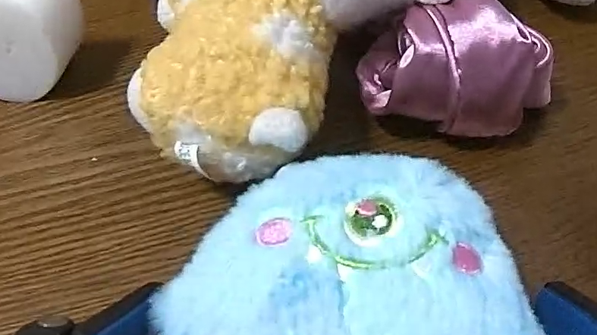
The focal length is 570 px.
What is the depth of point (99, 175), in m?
0.192
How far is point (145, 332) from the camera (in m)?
0.120
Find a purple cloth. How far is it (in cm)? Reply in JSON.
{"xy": [463, 64], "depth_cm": 17.2}
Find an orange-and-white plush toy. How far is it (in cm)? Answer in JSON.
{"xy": [230, 95], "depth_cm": 14.9}
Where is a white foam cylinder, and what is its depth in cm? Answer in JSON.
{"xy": [11, 30], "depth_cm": 19.1}
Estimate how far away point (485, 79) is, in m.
0.175
